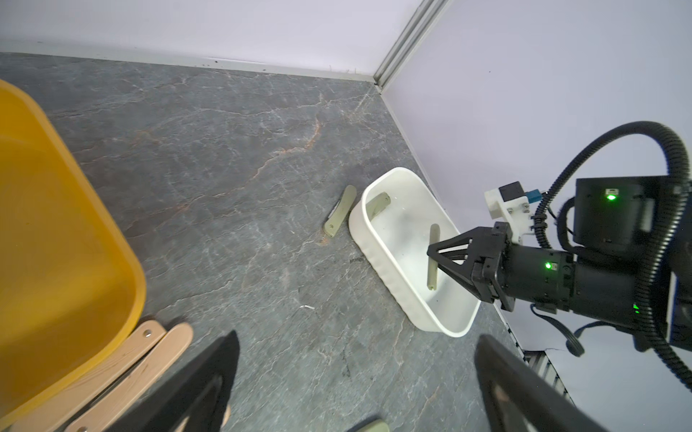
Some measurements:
what's the forward distance to the yellow plastic tub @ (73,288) from the fingertips along the approach axis
Report lengths in cm. No need to be exact. Write numbers in words. ten centimetres
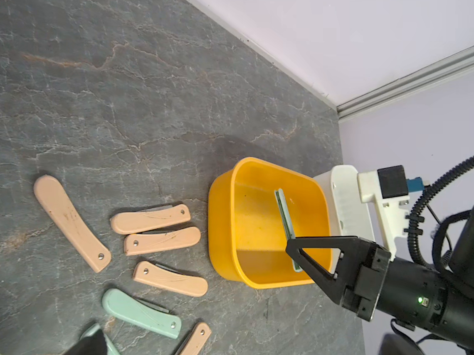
what's the forward distance to the yellow box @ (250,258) from the fingertips along the approach axis
Report lengths in cm. No need to be exact. Write numbers in words. twenty-nine centimetres
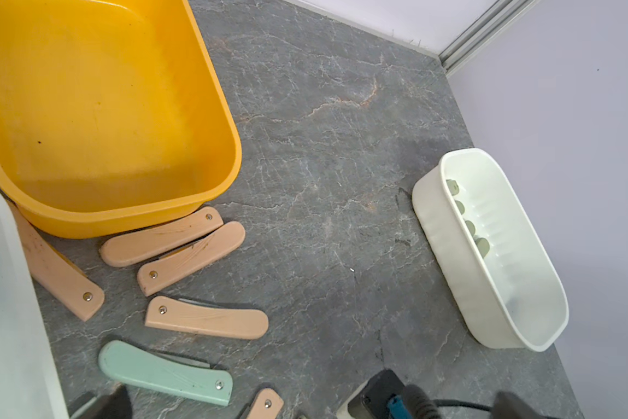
what's the forward distance to the teal knife @ (131,365) from the fingertips along the approach axis
Report lengths in cm. No need to be exact. Write numbers in words. twelve centimetres
